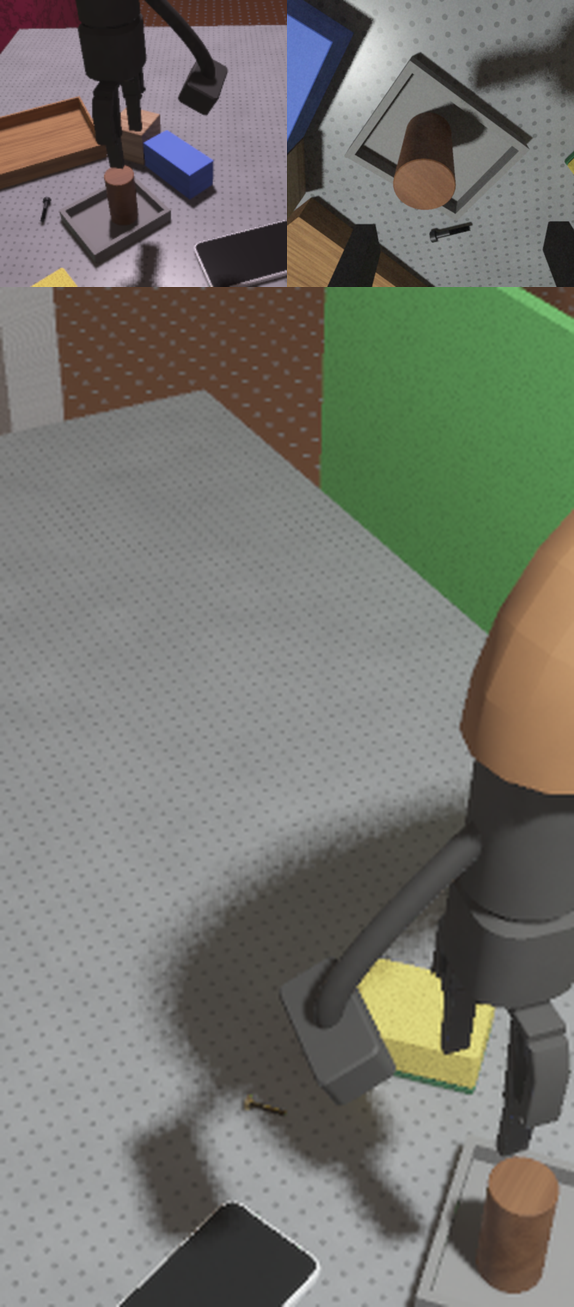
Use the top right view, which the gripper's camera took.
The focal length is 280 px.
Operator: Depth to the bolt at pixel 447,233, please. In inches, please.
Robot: Approx. 11.1 inches
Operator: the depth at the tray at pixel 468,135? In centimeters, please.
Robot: Approx. 23.6 centimeters
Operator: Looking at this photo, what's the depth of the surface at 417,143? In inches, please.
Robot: Approx. 7.1 inches
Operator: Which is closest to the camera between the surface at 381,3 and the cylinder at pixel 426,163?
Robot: The cylinder at pixel 426,163
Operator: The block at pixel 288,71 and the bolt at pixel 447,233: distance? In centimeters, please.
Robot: Approx. 20.1 centimeters
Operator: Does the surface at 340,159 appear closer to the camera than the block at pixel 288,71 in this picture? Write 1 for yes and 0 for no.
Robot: 0
